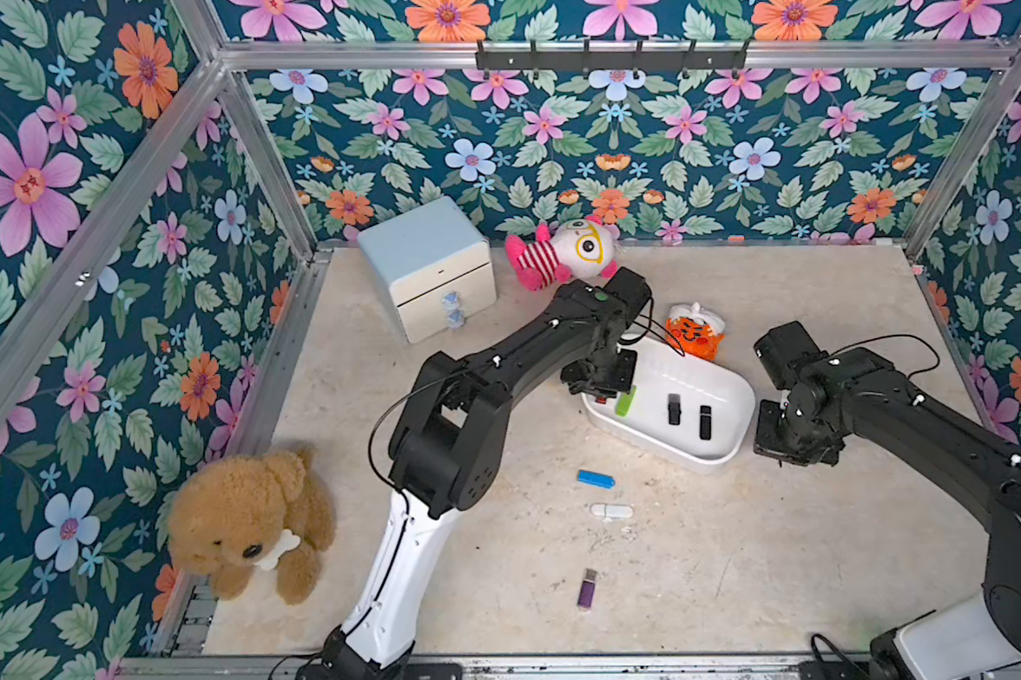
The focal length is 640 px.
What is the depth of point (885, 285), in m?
1.178
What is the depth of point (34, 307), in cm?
63.4
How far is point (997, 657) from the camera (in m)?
0.529
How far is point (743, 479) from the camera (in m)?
0.933
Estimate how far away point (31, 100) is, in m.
0.662
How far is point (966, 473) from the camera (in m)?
0.505
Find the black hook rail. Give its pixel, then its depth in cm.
(586, 60), 94.1 cm
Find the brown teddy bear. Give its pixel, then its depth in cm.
(230, 518), 69.9 cm
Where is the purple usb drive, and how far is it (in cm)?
(585, 596), 82.8 cm
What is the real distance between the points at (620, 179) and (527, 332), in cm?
56.5
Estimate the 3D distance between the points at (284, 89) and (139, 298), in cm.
39.9
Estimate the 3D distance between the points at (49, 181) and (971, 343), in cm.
133.3
